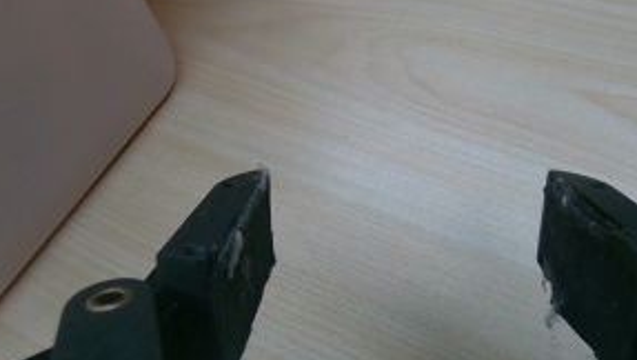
Question: For this image, is point 320,58 less than 9 cm away from the camera?
Answer: nope

Question: For this image, is point 169,96 less than 9 cm away from the camera?
Answer: nope

Question: For this image, is point 469,341 less than 24 cm away from the camera?
Answer: yep

Question: For this image, is point 18,154 less than 35 cm away from the camera?
Answer: yep

Question: For this image, is point 400,227 less than 35 cm away from the camera?
Answer: yep

